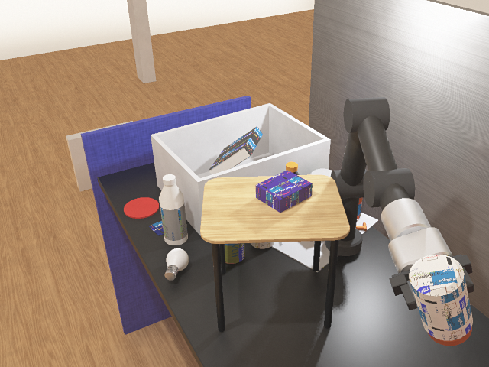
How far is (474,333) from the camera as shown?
1.018 m

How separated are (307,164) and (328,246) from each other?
9.89 inches

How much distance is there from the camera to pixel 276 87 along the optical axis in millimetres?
4210

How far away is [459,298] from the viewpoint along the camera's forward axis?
0.668 metres

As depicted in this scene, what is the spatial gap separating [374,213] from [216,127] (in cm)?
60.2

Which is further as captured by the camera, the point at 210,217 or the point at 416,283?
the point at 210,217

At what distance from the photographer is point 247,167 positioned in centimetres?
126.9

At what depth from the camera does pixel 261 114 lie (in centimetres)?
158.6

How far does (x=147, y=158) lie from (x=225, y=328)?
0.811 metres

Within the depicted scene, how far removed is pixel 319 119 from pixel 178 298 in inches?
37.29

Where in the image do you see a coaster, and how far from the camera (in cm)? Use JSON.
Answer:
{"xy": [141, 208], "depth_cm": 141.5}

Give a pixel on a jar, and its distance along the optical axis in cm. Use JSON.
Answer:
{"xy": [442, 299], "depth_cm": 66.0}

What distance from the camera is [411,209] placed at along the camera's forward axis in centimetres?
82.5

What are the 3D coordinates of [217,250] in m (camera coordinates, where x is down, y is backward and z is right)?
(0.121, -0.922, -0.049)

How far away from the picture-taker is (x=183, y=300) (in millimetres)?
1115

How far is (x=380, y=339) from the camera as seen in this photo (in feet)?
3.321

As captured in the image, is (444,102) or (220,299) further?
(444,102)

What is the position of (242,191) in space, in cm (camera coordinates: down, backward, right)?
(1.6, -102.5, -0.4)

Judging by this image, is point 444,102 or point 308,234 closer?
point 308,234
